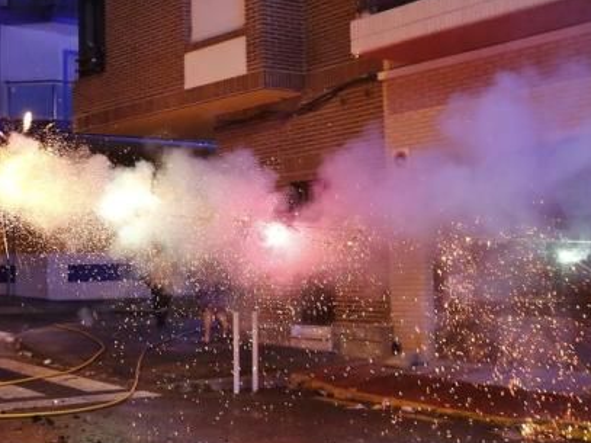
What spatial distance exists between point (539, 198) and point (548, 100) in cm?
128

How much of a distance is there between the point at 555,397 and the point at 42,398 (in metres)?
5.71

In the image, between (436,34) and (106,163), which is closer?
(436,34)

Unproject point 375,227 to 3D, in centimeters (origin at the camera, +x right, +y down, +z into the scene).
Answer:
(118, 7, 1396)

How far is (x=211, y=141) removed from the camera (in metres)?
20.6

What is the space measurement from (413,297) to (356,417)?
11.7 feet

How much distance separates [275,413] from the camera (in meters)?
10.1

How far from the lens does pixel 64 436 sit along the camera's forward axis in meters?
8.78

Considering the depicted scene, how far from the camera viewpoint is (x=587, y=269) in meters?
11.5

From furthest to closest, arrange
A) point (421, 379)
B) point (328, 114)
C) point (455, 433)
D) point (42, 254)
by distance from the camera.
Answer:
point (42, 254), point (328, 114), point (421, 379), point (455, 433)

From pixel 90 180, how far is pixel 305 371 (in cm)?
1187

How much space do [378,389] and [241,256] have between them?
610cm

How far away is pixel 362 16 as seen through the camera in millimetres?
12838

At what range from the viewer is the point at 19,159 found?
2522 centimetres

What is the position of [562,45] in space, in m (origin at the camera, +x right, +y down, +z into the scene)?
(3.22, -2.13, 11.27)

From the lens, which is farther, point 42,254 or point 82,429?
point 42,254

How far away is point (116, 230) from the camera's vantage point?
77.5ft

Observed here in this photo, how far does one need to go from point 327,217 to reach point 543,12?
5.27m

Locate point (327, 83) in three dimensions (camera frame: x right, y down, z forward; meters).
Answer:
(0.50, -2.19, 14.70)

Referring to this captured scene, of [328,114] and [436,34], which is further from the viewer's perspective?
[328,114]

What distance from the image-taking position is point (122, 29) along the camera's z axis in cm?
1786

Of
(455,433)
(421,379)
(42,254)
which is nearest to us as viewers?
(455,433)

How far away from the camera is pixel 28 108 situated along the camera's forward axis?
1104 inches
